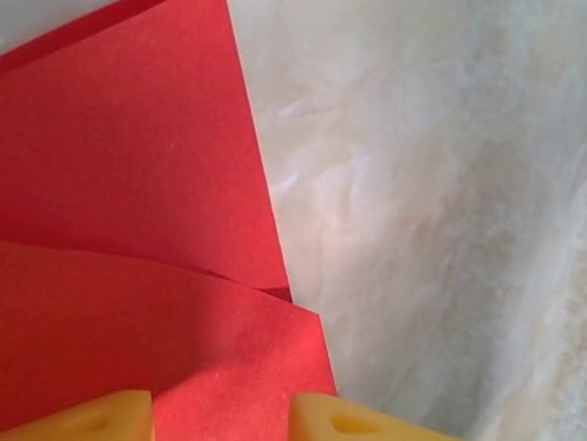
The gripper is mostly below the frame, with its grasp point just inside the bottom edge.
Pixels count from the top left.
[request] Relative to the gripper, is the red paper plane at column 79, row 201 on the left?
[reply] yes
